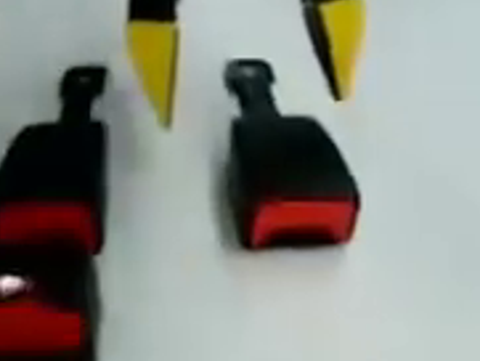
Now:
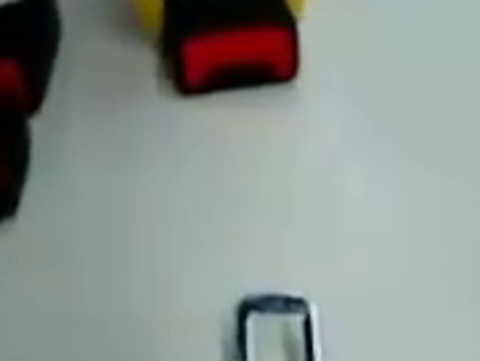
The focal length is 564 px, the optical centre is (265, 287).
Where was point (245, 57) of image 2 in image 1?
[309, 222]
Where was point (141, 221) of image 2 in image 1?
out of view
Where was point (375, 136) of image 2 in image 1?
[420, 306]
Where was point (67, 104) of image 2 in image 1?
[125, 246]
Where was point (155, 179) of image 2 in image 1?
[227, 343]
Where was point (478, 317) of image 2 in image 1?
out of view
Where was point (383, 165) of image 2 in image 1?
[429, 337]
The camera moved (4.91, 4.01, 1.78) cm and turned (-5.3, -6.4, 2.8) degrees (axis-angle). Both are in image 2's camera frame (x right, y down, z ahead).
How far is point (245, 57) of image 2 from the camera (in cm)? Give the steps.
Match in image 1: (309, 222)
Lens distortion: too large to triangulate
Depth ≈ 20.7 cm
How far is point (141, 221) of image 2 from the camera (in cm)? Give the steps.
Match in image 1: out of view, so can't triangulate
Depth ≈ 18.6 cm
